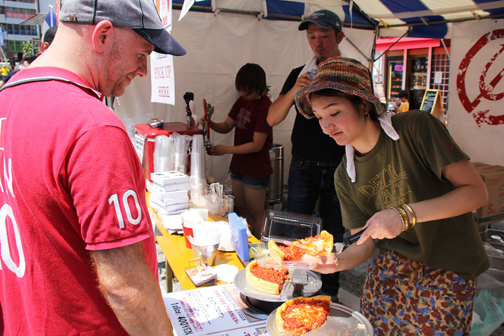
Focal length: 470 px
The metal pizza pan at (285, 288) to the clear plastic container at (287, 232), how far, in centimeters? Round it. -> Close to 21 cm.
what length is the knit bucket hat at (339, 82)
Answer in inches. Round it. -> I'd put the knit bucket hat at (339, 82) at 10 in.
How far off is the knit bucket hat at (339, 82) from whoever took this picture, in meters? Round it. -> Roughly 1.53 m.
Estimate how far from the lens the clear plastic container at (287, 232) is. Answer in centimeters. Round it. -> Around 172 cm.
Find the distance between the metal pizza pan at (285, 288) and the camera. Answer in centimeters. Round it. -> Maybe 161 cm.
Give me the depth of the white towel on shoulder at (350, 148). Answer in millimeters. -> About 1674 mm from the camera.
